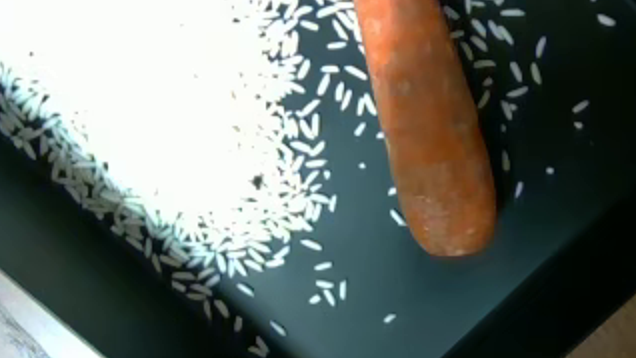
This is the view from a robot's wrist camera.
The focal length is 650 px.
Question: What distance is there between pixel column 275, row 233 and pixel column 373, row 59? Use metres. Tell me briefly.
Answer: roughly 0.064 meters

Question: Which one is deeper in the image, pixel column 477, row 167 or pixel column 9, row 23? Tell me briefly.
Answer: Pixel column 9, row 23 is further.

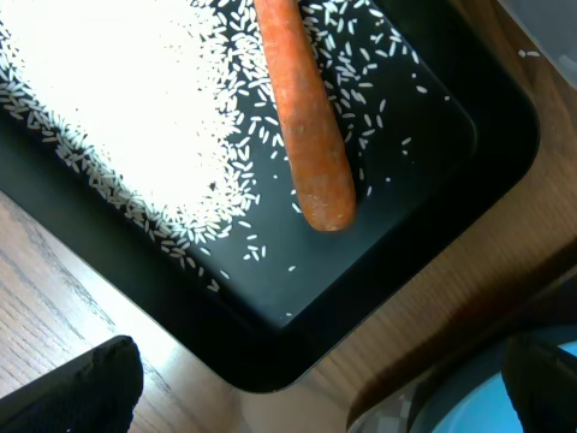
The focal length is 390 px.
Question: What distance is there between pixel column 122, row 373 and pixel column 299, row 110? Use metres. Tell me briefly.
Answer: roughly 0.127 meters

Question: Which one is deeper in the image, pixel column 122, row 373 or pixel column 144, row 110? Tell me briefly.
Answer: Pixel column 144, row 110 is further.

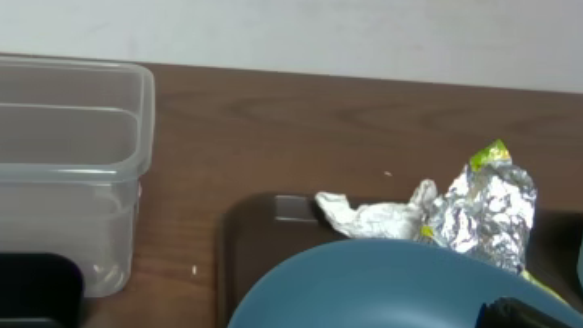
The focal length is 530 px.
Question: What distance is there between pixel column 243, row 110 and pixel column 278, row 54? Use metres. Tell me briefly.
Answer: roughly 0.122 meters

Question: Which one is deeper in the image, pixel column 323, row 71 or pixel column 107, row 173? Tell me briefly.
Answer: Pixel column 323, row 71 is further.

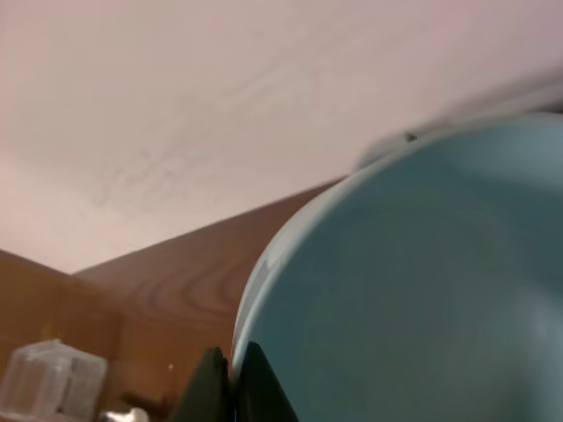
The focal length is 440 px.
Question: What distance is there between pixel column 253, row 169 and pixel column 407, row 28? Use metres. Tell me briefly.
Answer: roughly 0.228 meters

Question: Which one is deeper in the image, pixel column 101, row 273 or pixel column 162, row 421? Tell me briefly.
Answer: Pixel column 101, row 273 is further.

